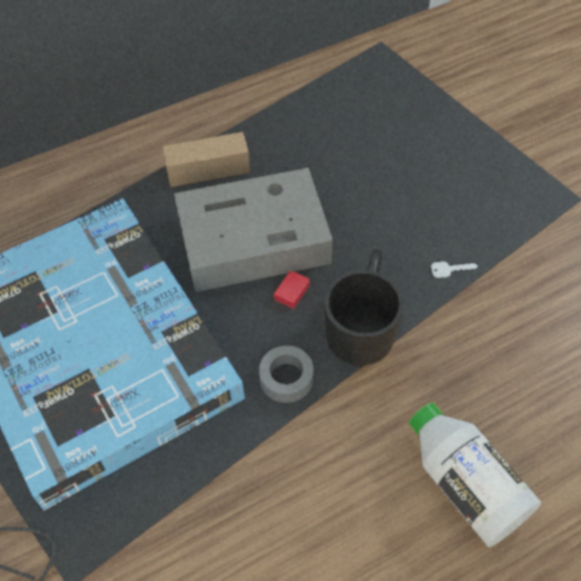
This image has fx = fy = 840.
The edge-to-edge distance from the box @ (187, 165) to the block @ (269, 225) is 4.4 centimeters.
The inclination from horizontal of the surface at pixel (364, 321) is 0 deg.
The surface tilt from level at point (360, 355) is 87 deg.
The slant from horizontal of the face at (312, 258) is 90 deg.
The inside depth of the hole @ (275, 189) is 0.9 centimeters.
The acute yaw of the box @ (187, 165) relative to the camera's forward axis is 78 deg.
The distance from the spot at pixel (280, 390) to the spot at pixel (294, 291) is 11.5 centimeters.
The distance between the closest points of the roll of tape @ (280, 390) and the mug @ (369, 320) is 2.6 centimeters.
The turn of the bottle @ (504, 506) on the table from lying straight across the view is 56 deg.
